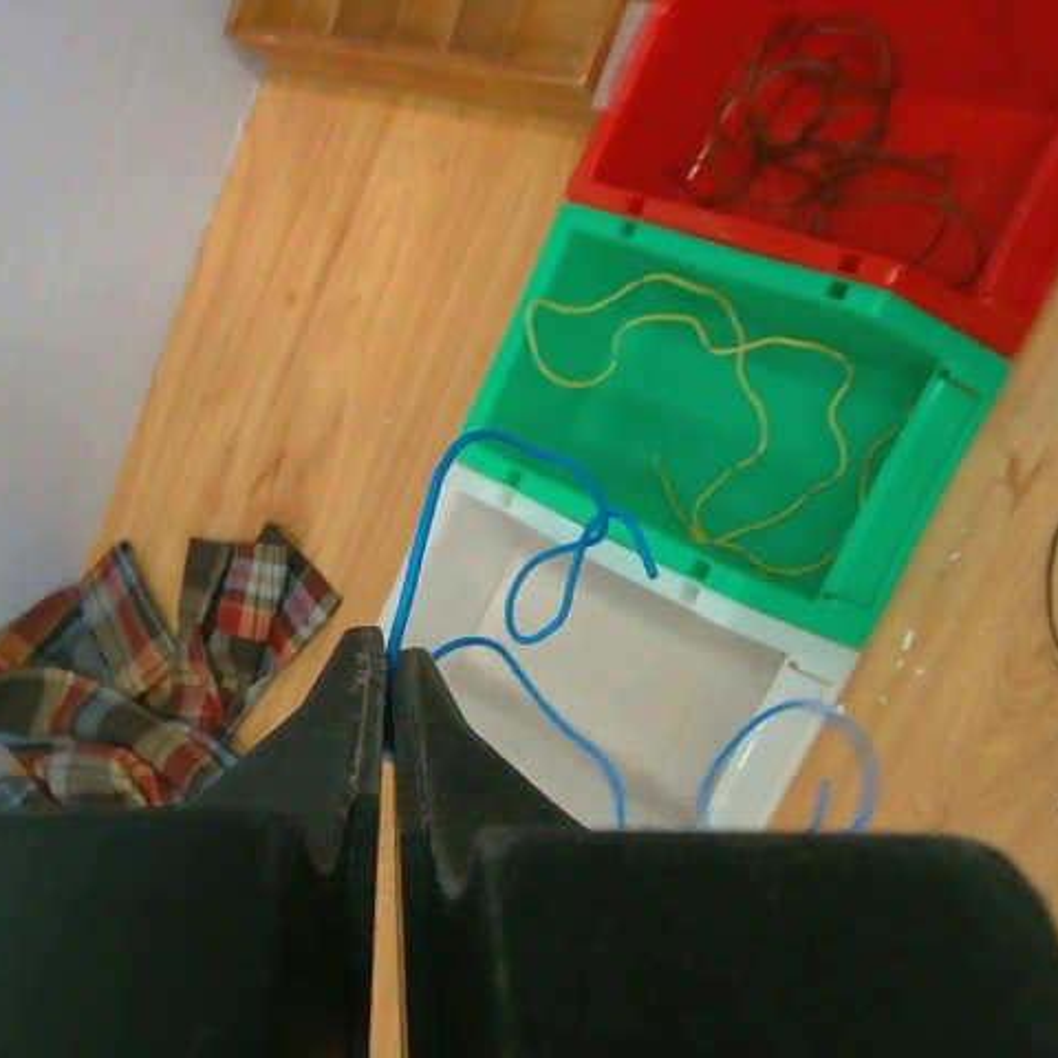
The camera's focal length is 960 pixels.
1. Confirm or deny: the green plastic bin at pixel (668, 417) is wider than 0.083 m.
Yes
2. From the camera, how far is the red plastic bin at pixel (1030, 76)? Give it in m.
0.361 m
3. The green plastic bin at pixel (668, 417): how long? Give it in m.
0.179 m
